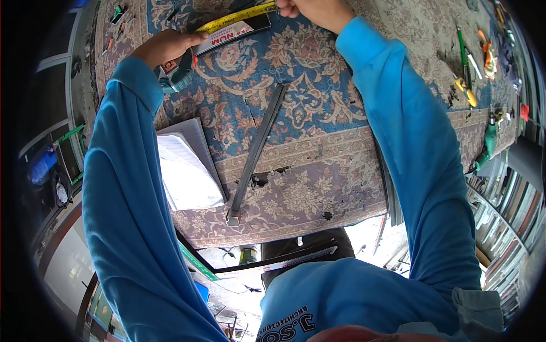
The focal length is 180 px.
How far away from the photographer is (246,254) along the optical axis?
1419mm

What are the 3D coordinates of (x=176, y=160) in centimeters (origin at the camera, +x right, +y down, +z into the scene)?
(-18.1, -1.1, 24.0)

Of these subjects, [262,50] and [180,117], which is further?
[180,117]

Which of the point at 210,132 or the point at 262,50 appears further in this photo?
the point at 210,132

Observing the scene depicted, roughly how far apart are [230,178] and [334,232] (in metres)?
0.380

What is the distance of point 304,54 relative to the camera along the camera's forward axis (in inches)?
10.06

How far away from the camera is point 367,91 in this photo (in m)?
0.194

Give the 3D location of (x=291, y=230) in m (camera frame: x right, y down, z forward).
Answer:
(0.007, 0.158, 0.423)

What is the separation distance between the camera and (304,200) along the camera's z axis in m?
0.384

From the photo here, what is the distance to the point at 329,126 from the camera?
31.6 cm

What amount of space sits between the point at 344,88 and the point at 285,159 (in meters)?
0.175

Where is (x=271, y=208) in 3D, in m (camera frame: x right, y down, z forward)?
(-0.039, 0.091, 0.387)

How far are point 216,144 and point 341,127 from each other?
240mm

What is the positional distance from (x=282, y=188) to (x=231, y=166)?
0.113 meters

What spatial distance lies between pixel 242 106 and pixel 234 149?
0.083m

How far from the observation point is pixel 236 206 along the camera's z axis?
1.187ft

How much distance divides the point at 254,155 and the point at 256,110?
0.272 ft

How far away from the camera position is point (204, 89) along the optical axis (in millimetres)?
266

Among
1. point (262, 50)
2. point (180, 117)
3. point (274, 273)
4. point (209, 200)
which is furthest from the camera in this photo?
point (274, 273)

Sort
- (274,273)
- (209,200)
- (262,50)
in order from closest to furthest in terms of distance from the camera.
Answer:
(262,50) < (209,200) < (274,273)

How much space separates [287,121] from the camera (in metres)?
0.308

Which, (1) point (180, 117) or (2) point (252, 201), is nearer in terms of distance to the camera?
(1) point (180, 117)

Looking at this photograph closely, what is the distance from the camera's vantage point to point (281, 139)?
0.321 metres
